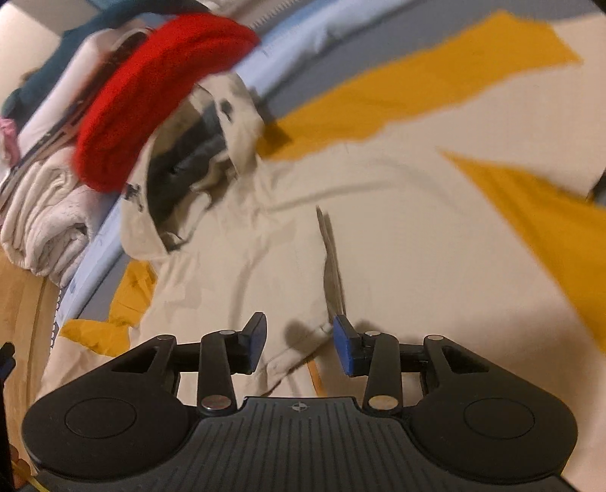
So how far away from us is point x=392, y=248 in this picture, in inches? 7.5 in
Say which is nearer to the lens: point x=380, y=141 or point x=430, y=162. point x=430, y=162
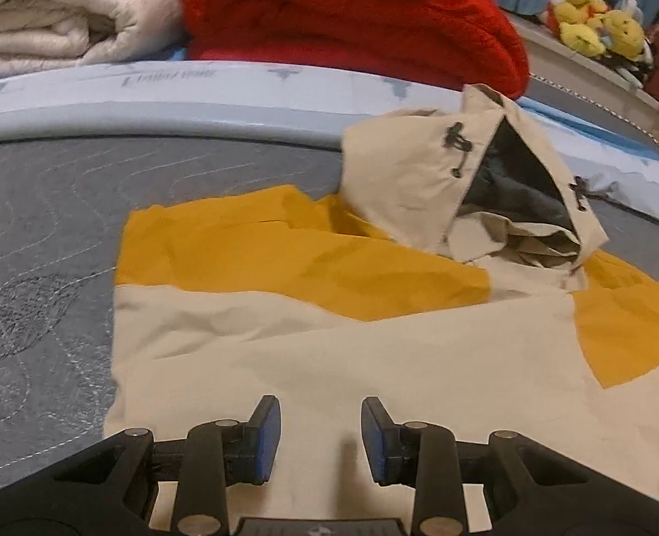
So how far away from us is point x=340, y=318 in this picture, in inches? 9.9 in
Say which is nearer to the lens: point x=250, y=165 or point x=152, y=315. point x=152, y=315
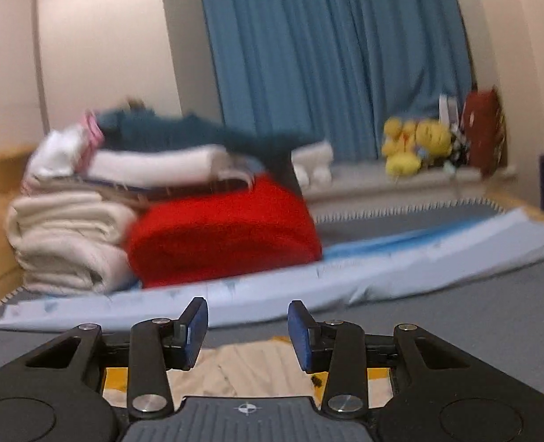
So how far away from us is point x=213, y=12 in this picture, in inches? 74.2 in
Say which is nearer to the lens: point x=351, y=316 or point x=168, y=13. point x=351, y=316
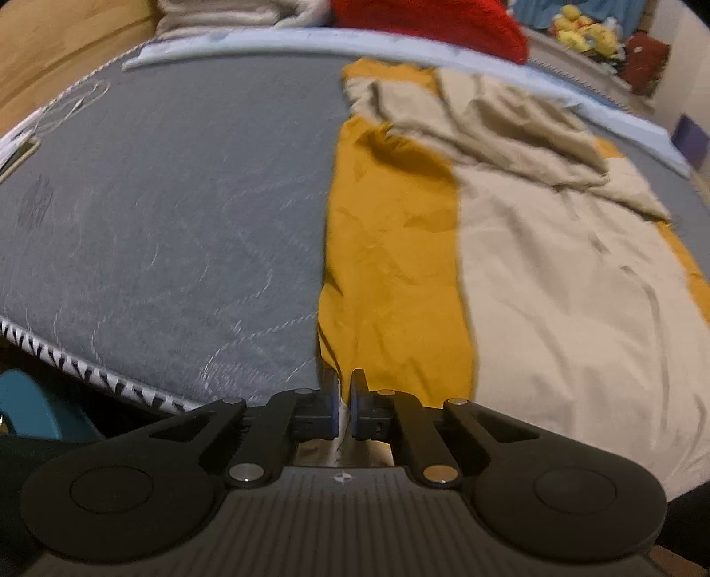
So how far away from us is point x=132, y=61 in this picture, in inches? 22.8 in
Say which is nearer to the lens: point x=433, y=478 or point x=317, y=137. point x=433, y=478
